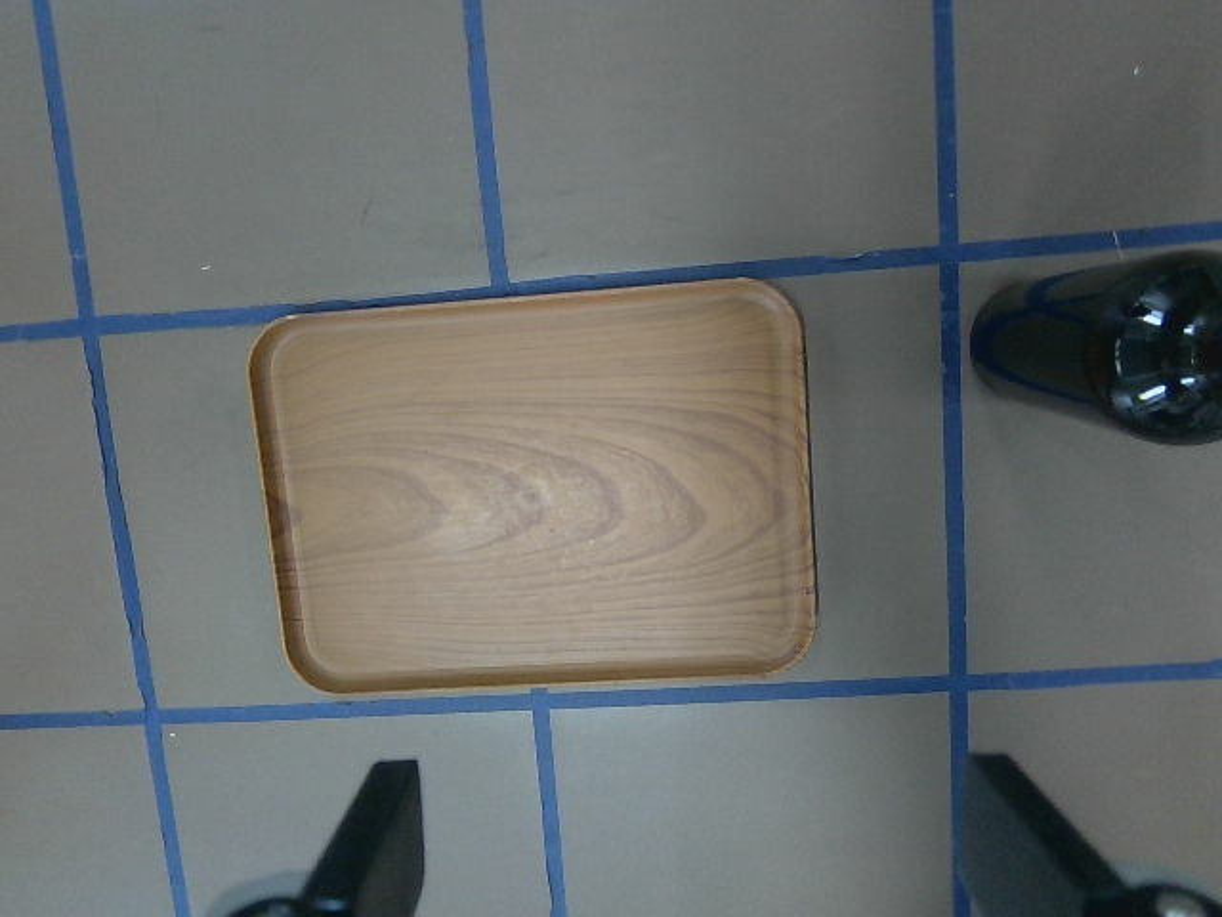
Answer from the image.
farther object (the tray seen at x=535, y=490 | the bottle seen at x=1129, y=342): the tray
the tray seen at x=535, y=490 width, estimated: 31 centimetres
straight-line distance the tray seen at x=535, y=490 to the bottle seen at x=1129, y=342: 30 centimetres
